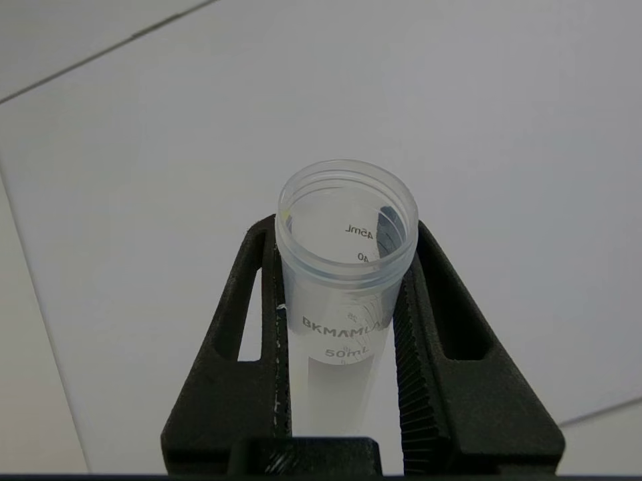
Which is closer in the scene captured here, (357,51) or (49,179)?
(357,51)

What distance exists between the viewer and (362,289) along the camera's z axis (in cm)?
13.5

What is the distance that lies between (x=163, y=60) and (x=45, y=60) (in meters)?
0.107

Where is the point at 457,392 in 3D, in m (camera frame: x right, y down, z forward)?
(0.032, 0.036, 0.103)

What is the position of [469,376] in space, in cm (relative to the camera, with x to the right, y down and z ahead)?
(3.6, 3.3, 10.6)

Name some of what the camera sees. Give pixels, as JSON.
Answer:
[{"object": "emptied test tube", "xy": [345, 267]}]

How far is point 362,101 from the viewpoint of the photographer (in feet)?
1.059

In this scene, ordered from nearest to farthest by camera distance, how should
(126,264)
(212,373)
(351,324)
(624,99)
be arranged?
(212,373), (351,324), (624,99), (126,264)

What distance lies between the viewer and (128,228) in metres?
0.339

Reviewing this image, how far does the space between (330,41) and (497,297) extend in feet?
0.727

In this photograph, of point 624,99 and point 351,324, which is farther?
point 624,99

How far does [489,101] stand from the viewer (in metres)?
0.311

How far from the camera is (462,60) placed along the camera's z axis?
1.030ft

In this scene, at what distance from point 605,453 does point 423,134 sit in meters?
0.246

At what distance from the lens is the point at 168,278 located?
0.334m

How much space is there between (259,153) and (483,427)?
27.2 cm

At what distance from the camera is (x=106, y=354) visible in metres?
0.337

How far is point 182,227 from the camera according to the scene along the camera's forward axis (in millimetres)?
334
